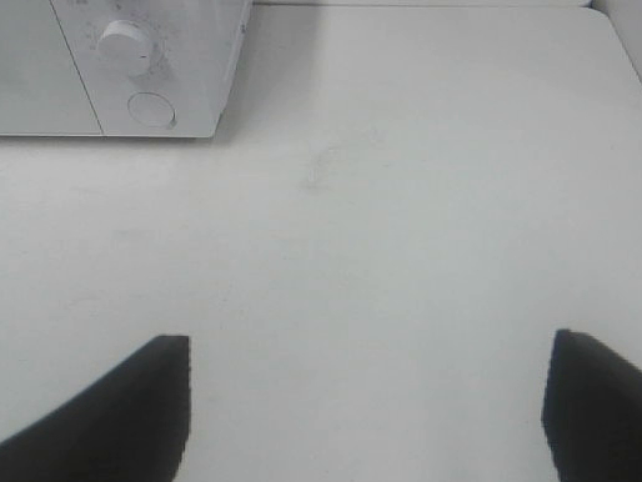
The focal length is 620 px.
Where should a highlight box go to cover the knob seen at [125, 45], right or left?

left

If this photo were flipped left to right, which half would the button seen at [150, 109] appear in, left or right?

right

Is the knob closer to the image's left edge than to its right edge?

yes

